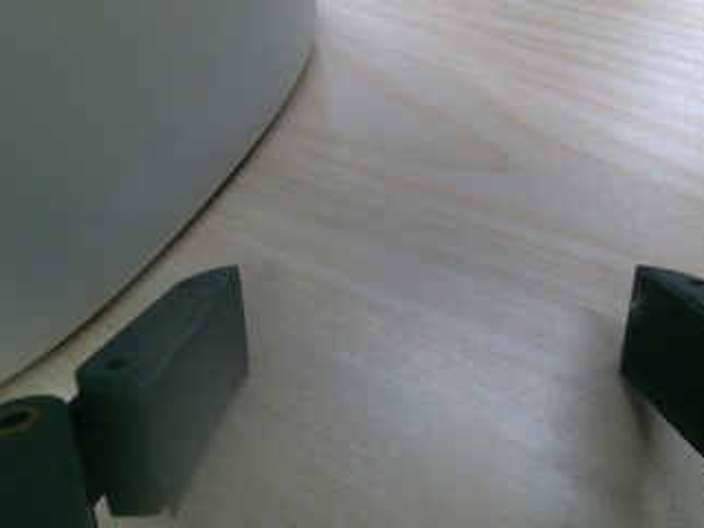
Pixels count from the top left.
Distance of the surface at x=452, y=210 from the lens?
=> ~4.7 in
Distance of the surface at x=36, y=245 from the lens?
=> ~3.8 in
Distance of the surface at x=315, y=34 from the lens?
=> ~6.2 in
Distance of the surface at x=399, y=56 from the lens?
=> ~5.9 in
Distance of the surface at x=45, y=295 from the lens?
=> ~4.0 in
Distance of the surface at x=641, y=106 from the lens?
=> ~5.2 in
